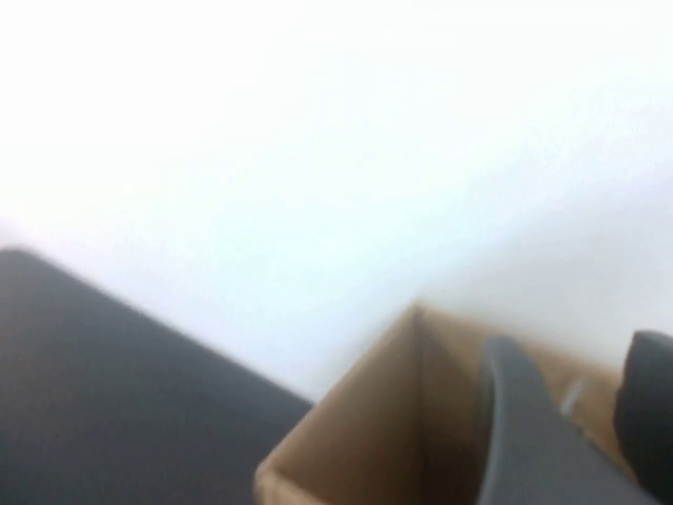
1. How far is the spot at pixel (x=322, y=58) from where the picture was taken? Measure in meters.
About 0.28m from the camera.
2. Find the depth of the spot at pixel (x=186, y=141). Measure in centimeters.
It's about 37cm away.
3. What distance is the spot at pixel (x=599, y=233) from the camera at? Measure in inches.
I'd say 10in.
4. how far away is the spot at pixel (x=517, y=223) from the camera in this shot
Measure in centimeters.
About 26cm.
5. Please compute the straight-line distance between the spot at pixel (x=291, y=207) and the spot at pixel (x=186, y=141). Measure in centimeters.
~8cm
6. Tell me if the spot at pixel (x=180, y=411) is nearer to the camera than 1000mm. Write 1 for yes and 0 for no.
1
